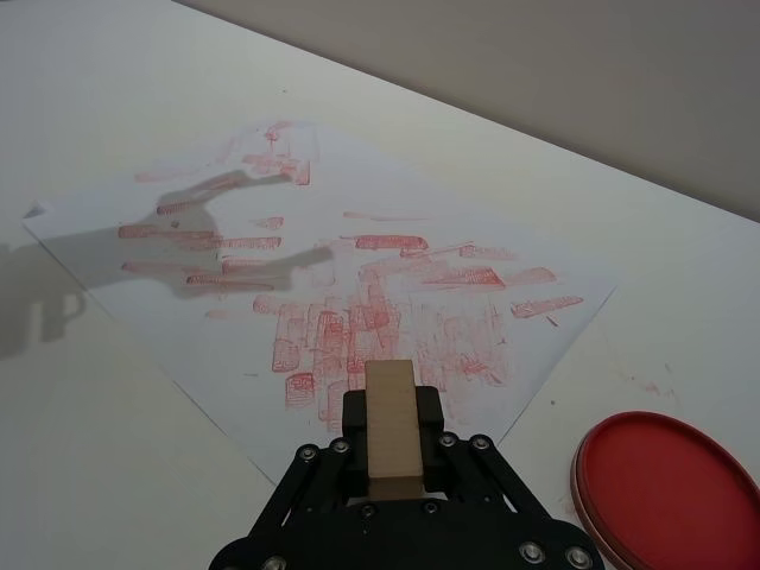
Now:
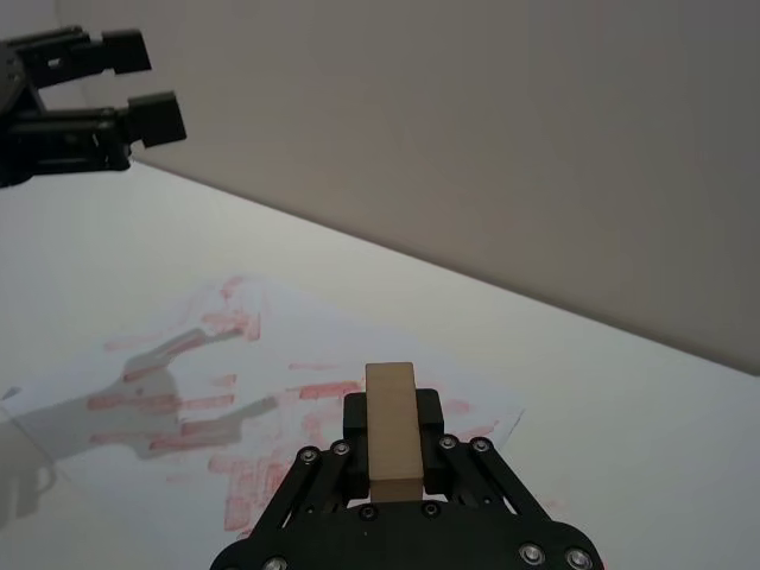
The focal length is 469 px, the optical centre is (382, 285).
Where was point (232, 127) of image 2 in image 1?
out of view
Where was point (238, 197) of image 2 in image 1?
[282, 41]
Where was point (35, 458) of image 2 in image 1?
[63, 281]
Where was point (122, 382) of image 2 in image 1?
[156, 214]
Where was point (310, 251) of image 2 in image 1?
[365, 101]
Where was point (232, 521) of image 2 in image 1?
[279, 364]
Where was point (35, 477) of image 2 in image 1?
[63, 300]
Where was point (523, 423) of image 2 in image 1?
[615, 297]
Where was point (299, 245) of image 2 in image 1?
[353, 94]
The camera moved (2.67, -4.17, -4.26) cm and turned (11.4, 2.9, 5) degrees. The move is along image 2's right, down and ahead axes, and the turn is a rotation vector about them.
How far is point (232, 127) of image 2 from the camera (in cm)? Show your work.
Same point in image 1: out of view, so can't triangulate
Depth by eye ≈ 56.6 cm
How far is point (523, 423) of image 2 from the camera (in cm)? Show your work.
Same point in image 1: (615, 297)
Lens distortion: small
Without the rotation = (615, 297) rotated by (-11.4, -2.9, -5) degrees = (595, 371)
Parallax in x = 595 - 523 = 72 px
Pixels from centre = 595 - 382 = 213 px
Depth = (focal length · move right - pixels from centre · move ahead) / parallax = (469 · 2.67 - 213 · (-4.26)) / 72 = (1252.23 - (-907.38)) / 72 = 2159.61 / 72 = 30.0 cm
